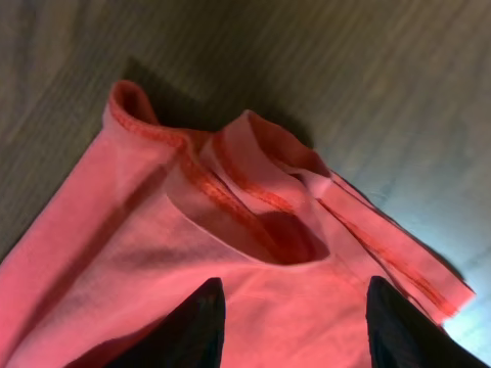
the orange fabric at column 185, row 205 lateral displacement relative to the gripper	left 0.052 metres
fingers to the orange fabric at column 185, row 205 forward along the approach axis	0.068 metres
